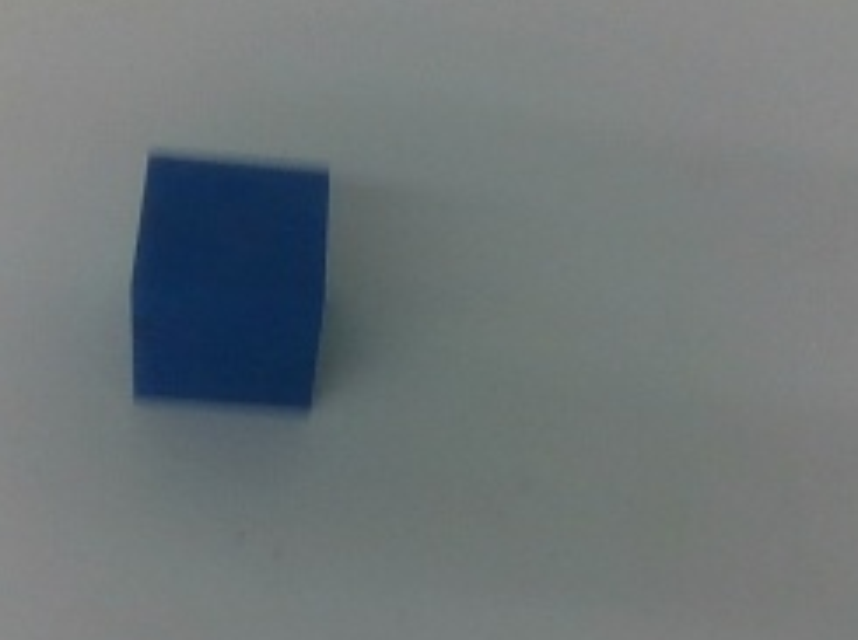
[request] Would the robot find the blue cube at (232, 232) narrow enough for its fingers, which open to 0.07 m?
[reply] Yes
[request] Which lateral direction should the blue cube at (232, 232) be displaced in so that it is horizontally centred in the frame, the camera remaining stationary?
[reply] Right
